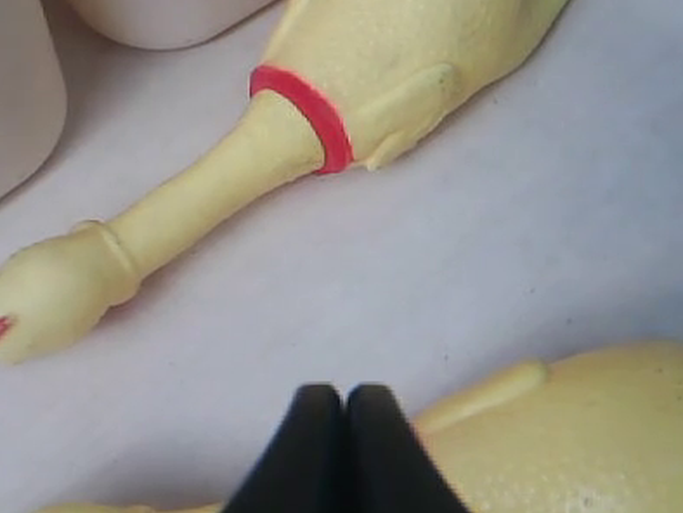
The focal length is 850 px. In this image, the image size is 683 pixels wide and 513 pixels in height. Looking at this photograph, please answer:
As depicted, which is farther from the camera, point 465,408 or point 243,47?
point 243,47

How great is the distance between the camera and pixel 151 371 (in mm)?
333

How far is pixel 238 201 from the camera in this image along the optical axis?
32.8 cm

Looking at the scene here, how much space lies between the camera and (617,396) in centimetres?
26.9

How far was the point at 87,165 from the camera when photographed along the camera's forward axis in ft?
1.19

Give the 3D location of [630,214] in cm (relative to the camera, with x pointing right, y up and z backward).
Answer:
(12.4, 1.8, -36.9)

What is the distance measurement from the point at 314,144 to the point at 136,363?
0.11m

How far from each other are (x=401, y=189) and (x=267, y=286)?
0.07 meters

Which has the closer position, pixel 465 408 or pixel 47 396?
pixel 465 408

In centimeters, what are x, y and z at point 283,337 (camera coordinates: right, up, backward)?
(-2.3, -3.2, -34.1)

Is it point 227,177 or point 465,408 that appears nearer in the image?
point 465,408

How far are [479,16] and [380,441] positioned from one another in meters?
0.27

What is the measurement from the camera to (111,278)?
303 mm

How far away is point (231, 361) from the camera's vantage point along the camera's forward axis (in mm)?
336

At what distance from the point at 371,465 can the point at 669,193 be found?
31.7cm

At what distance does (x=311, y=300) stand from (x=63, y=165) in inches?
4.79

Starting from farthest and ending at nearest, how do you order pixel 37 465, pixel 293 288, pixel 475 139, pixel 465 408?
pixel 475 139 > pixel 293 288 > pixel 37 465 > pixel 465 408

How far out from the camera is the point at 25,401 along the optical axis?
32.6 centimetres

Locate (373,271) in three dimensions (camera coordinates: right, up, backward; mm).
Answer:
(13, -6, -353)

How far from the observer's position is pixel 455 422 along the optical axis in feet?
0.93

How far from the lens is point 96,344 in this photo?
1.101ft

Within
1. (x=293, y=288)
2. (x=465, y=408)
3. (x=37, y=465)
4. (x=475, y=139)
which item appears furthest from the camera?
(x=475, y=139)

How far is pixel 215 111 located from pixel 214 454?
14.8cm
